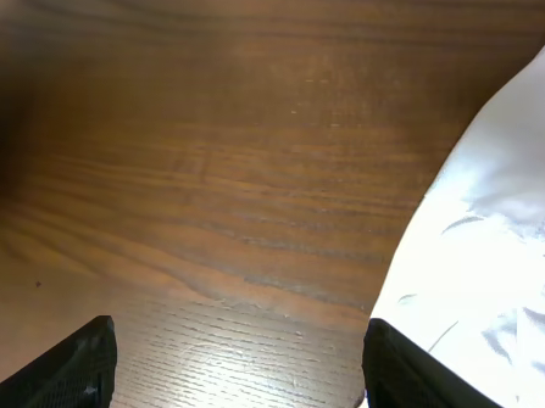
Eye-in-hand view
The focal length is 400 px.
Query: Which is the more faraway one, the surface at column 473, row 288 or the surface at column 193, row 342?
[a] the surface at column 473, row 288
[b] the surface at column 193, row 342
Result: [b]
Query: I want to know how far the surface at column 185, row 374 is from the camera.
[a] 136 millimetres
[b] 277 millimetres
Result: [b]
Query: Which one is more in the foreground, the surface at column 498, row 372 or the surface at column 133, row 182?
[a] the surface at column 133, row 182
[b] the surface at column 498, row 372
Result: [b]
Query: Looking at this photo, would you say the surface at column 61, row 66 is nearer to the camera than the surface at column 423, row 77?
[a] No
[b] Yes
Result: [a]
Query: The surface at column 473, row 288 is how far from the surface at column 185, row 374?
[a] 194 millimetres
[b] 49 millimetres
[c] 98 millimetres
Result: [a]
